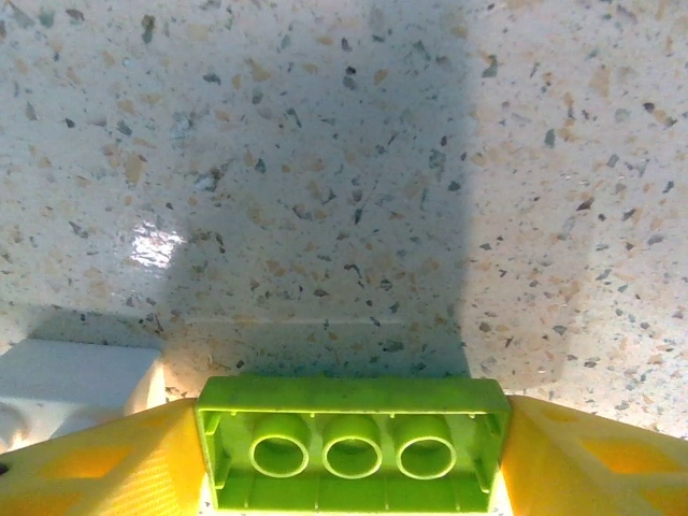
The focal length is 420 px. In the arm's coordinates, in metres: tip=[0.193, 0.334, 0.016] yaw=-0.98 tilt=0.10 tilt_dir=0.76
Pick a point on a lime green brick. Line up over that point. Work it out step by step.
Lime green brick: at (353, 404)
Going straight down, the gripper lands at: (351, 418)
Gap right in the picture ≈ 0.001 m
Gap up in the picture ≈ 0.008 m
Picture right, in the arm's axes = (cos(yaw), sin(yaw)) = (cos(-0.98), sin(-0.98)) = (0.557, -0.830)
Picture up, in the arm's axes = (-sin(yaw), cos(yaw)) = (0.830, 0.557)
Move = gap right × picture right + gap up × picture up = 0.001 × (0.557, -0.830) + 0.008 × (0.830, 0.557) = (0.007, 0.004) m
Target = tip + move = (0.193, 0.334) + (0.007, 0.004) = (0.200, 0.338) m
Length of the move = √(0.007² + 0.004²) = 0.008 m
Already lined up (within 0.02 m)? 0.008 < 0.02, so yes
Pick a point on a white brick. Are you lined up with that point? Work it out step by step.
White brick: at (75, 375)
Going straight down, the gripper lands at: (351, 418)
Gap right in the picture ≈ -0.059 m
Gap up in the picture ≈ 0.013 m
Picture right, in the arm's axes = (cos(yaw), sin(yaw)) = (cos(-0.98), sin(-0.98)) = (0.557, -0.830)
Picture up, in the arm's axes = (-sin(yaw), cos(yaw)) = (0.830, 0.557)
Move = gap right × picture right + gap up × picture up = -0.059 × (0.557, -0.830) + 0.013 × (0.830, 0.557) = (-0.022, 0.056) m
Target = tip + move = (0.193, 0.334) + (-0.022, 0.056) = (0.171, 0.390) m
Length of the move = √((-0.022)² + 0.056²) = 0.060 m
Lined up (within 0.02 m)? 0.060 ≥ 0.02, so no
